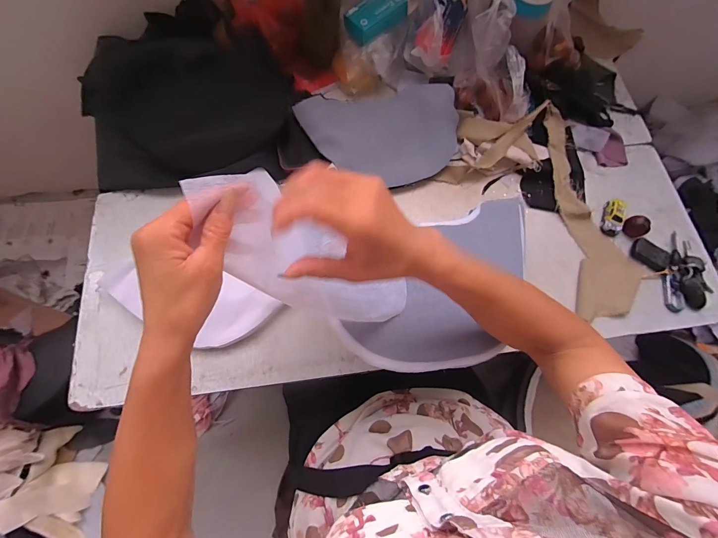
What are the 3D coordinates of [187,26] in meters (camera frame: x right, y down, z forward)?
(-0.303, -0.428, 0.584)

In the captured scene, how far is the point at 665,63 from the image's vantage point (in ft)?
3.053

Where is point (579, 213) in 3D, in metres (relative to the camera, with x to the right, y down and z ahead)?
(0.367, -0.093, 0.549)

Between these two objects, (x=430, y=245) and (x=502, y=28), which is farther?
(x=502, y=28)

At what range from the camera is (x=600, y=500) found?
0.684ft

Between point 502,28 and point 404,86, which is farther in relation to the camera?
point 404,86

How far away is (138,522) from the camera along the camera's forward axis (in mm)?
243

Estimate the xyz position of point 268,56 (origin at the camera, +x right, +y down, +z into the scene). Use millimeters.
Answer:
(-161, -377, 586)

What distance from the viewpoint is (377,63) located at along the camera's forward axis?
0.577m

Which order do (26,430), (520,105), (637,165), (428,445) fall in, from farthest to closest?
(26,430)
(637,165)
(520,105)
(428,445)

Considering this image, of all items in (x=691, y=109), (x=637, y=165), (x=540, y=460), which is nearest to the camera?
(x=540, y=460)

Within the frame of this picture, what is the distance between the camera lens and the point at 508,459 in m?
0.262

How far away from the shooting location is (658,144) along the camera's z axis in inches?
43.84

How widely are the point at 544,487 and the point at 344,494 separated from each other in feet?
0.921

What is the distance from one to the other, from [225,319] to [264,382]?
10.4 cm

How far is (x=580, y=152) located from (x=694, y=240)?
0.235 metres

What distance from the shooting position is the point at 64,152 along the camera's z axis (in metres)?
1.289

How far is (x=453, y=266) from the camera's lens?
0.287 meters

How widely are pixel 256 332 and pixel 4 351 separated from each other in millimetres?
570

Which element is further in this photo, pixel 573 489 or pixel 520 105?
pixel 520 105

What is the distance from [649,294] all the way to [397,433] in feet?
1.470

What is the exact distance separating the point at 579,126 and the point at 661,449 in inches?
22.81

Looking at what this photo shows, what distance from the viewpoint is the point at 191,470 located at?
0.290 meters
